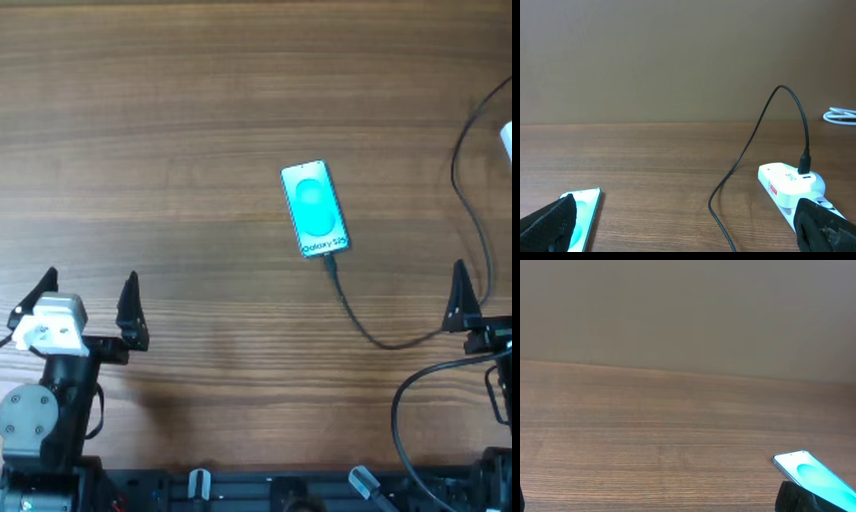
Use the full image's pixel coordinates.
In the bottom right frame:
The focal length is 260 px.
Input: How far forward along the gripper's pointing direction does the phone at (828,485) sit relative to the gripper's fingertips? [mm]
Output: 194 millimetres
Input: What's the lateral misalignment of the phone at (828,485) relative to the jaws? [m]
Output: right by 0.236 metres
